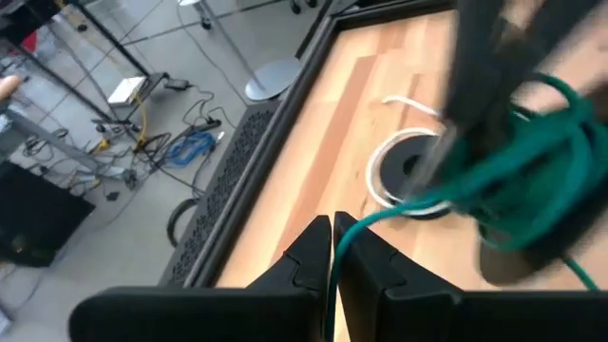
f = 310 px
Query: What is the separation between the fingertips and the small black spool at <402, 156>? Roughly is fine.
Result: I'd put it at 18 cm.
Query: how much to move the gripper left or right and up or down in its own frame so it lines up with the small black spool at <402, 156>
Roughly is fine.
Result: Move the gripper 7 cm right and 2 cm down.
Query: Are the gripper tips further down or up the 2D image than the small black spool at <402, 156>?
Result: The gripper tips are further down in the 2D image.
